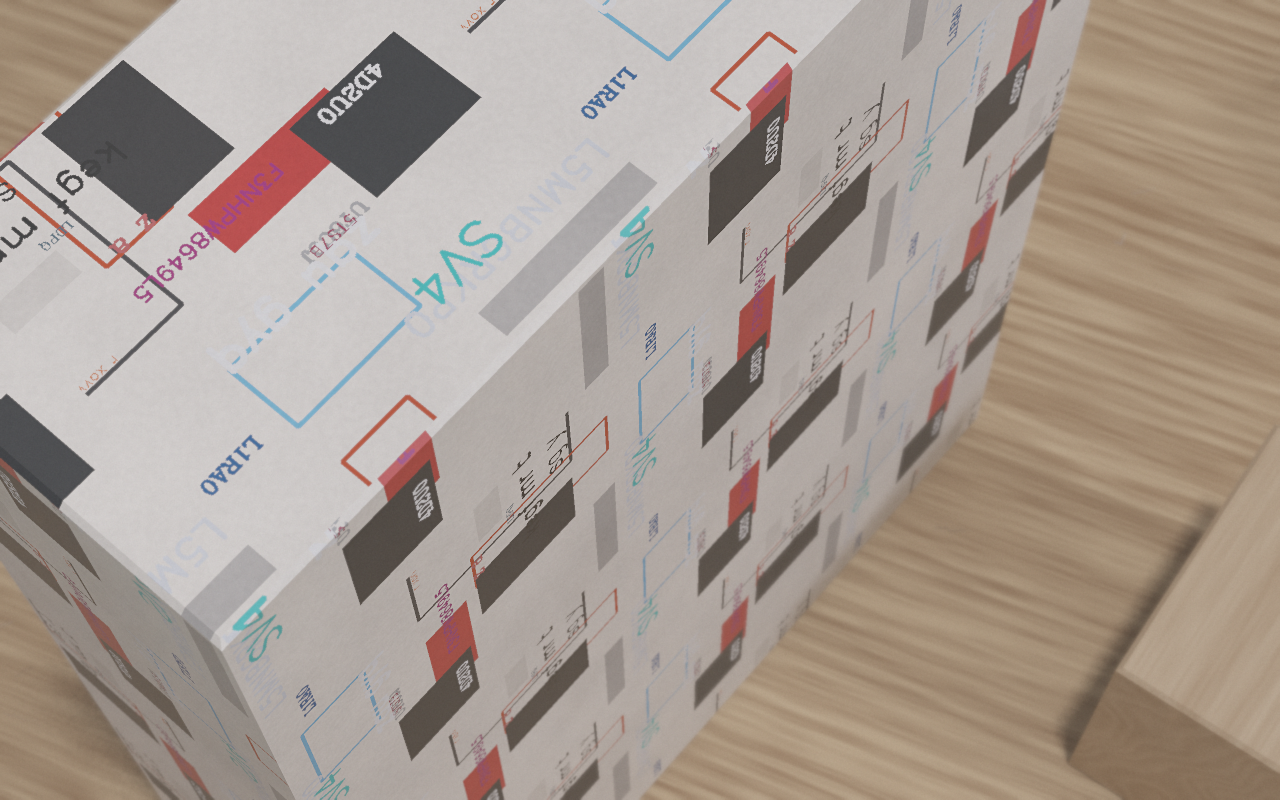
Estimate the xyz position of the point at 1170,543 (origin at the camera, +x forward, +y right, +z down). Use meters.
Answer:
(0.477, 0.103, 0.028)

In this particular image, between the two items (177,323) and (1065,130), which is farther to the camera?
(1065,130)

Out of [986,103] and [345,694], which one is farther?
[986,103]

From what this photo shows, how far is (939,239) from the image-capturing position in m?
0.374

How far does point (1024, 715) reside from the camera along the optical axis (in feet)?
1.518

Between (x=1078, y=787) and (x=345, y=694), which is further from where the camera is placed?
(x=1078, y=787)

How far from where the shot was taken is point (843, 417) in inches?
15.60

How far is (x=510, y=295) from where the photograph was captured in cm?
26.0

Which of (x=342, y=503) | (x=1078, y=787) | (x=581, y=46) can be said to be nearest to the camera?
(x=342, y=503)

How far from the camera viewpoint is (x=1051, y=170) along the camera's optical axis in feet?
1.681

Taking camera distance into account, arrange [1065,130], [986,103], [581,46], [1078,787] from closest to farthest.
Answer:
[581,46], [986,103], [1078,787], [1065,130]

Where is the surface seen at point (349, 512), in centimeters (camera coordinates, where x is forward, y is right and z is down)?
(25.0, -2.9, 1.1)

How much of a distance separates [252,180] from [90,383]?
0.029 meters

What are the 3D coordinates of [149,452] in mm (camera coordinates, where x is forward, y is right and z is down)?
(253, -50, 5)

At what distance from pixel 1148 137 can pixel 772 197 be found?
0.788ft

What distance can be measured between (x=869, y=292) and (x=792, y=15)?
9.1cm

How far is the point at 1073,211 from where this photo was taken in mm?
508

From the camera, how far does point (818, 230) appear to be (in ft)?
1.047

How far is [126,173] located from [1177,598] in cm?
21.5

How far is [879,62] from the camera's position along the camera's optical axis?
0.970 feet

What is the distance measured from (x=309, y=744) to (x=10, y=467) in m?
0.052

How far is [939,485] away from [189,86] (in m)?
0.243

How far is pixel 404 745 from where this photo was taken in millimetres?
315
